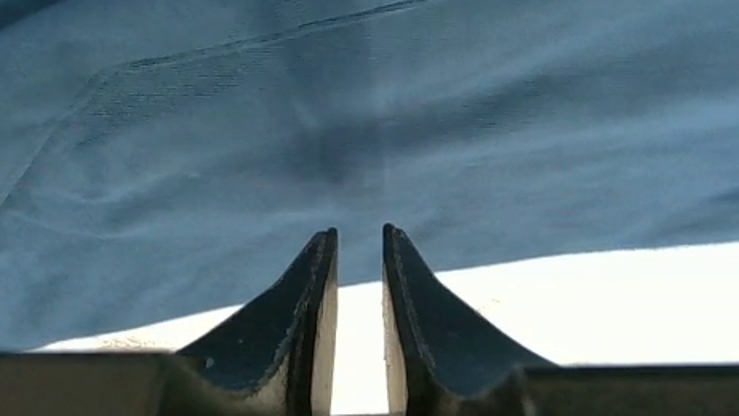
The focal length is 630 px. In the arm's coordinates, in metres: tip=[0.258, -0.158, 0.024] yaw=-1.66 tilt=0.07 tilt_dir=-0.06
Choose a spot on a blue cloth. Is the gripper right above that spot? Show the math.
Blue cloth: pixel (175, 26)
Where the gripper would land: (357, 179)
Gap right in the picture: about -0.036 m
Gap up in the picture: about 0.050 m
Picture right, in the arm's axes = (cos(yaw), sin(yaw)) = (cos(-1.66), sin(-1.66)) = (-0.089, -0.996)
Picture up, in the arm's axes = (-sin(yaw), cos(yaw)) = (0.996, -0.089)
Move = gap right * picture right + gap up * picture up = -0.036 * (-0.089, -0.996) + 0.050 * (0.996, -0.089) = (0.053, 0.031) m
New position = tip + move = (0.258, -0.158) + (0.053, 0.031) = (0.311, -0.127) m
Length of the move = sqrt(0.053^2 + 0.031^2) = 0.061 m
Lined up (within 0.02 m)? 0.061 >= 0.02, so no
